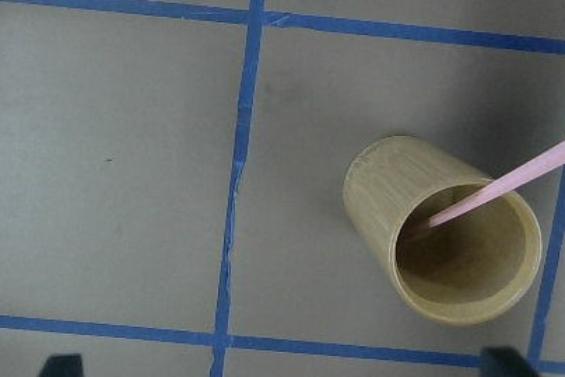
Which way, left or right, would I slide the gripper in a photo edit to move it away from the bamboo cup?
left

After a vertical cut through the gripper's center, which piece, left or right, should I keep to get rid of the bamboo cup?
left

